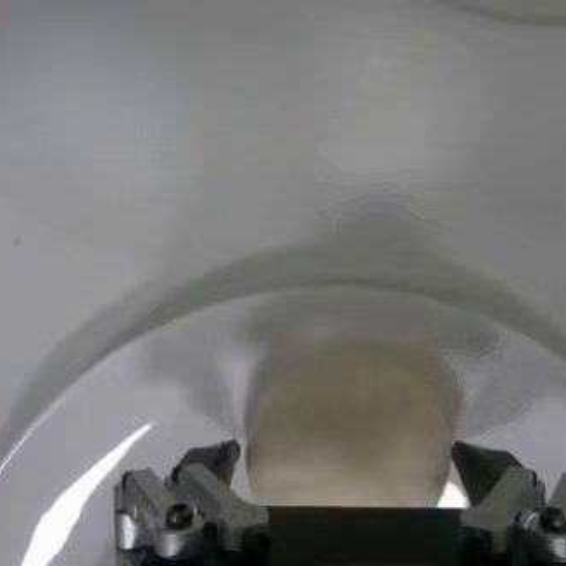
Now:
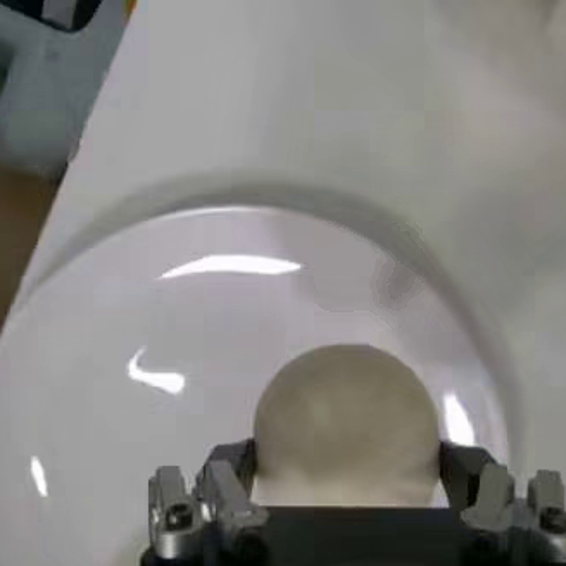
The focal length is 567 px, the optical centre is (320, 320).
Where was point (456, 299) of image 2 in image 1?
[528, 323]
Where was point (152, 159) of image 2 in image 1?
[62, 301]
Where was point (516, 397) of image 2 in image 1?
out of view
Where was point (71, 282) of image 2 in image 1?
[3, 508]
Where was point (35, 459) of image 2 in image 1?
out of view
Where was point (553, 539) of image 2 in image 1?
on the gripper
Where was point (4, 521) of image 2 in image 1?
out of view
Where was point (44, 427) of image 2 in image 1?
out of view
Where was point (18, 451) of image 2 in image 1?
out of view
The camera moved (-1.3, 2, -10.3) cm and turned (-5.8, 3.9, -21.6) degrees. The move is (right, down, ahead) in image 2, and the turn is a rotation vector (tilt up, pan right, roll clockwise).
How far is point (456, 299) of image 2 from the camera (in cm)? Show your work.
In image 1: (528, 323)
Lens distortion: small
With the camera's turn undone = (528, 323) rotated by (5.8, -3.9, 21.6) degrees = (481, 335)
Disparity in y = 335 − 299 = 36 px
Pixels from centre = 335 − 320 = 15 px
Depth = (focal length × move down − pixels from centre × move ahead) ÷ disparity = (567 × 2 − 15 × (-10.3)) ÷ 36 = (1134 − (-154.5)) ÷ 36 = 1288.5 ÷ 36 = 35.8 cm
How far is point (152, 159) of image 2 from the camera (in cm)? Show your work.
In image 1: (62, 301)
Lens distortion: small
With the camera's turn undone = (62, 301) rotated by (5.8, -3.9, 21.6) degrees = (47, 136)
Disparity in x = 47 − 152 = -105 px
Pixels from centre = 47 − 320 = -273 px
Depth = (focal length × move right − pixels from centre × move ahead) ÷ disparity = (567 × (-1.3) − (-273) × (-10.3)) ÷ (-105) = (-737.1 − 2811.9) ÷ (-105) = -3549 ÷ (-105) = 33.8 cm
